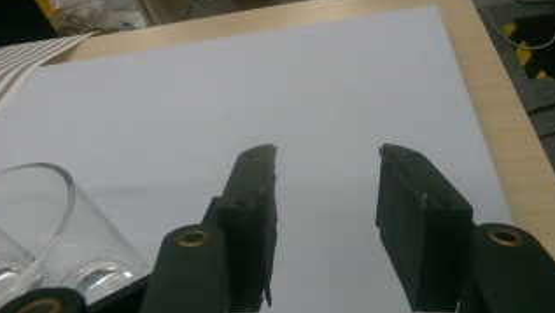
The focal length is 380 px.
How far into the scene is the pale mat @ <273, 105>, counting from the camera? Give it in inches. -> approx. 11.8 in
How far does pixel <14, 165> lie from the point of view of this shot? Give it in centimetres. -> approx. 33.2 cm
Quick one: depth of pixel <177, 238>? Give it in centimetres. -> approx. 6.9 cm
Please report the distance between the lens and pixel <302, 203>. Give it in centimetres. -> approx. 23.3 cm
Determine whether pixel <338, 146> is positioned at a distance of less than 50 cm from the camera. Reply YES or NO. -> YES
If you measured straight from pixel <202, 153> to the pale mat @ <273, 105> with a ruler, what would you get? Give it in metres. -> approx. 0.067 m
